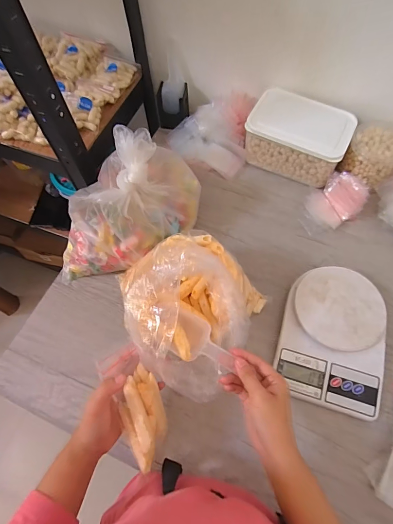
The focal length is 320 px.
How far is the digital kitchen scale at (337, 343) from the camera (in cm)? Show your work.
Endpoints: (332, 266), (332, 410)
Real size: about 21.6 cm
Size in pixels = 410 - 266 = 144 px
Depth = focal length * real size / size in pixels = 320 * 21.6 / 144 = 48.0 cm
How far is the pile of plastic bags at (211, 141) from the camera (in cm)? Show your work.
Endpoints: (167, 138), (245, 137)
Real size: about 16.2 cm
Size in pixels = sqrt((245 - 167)^2 + (138 - 137)^2) = 78 px
Depth = focal length * real size / size in pixels = 320 * 16.2 / 78 = 66.5 cm
